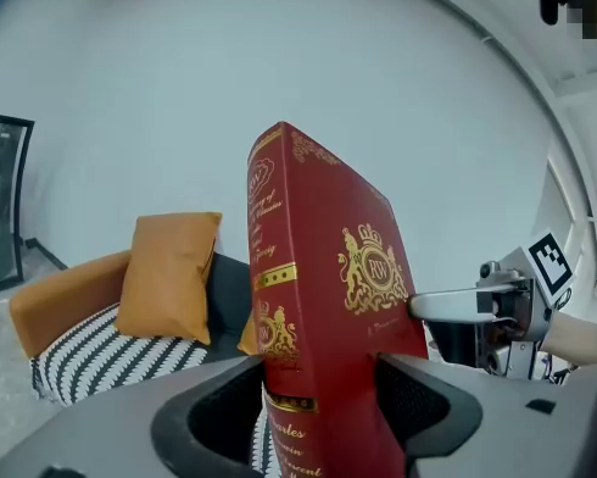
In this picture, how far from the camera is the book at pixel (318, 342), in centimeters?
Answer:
Approximately 8.8 cm.
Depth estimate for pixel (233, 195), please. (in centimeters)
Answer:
Maybe 80.9 cm.
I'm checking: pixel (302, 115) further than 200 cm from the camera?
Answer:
no
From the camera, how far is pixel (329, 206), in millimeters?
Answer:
I'd say 124 mm.
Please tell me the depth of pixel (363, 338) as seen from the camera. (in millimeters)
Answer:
The depth is 102 mm.
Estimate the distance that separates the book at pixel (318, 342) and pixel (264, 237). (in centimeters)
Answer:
I get 6.7 cm.
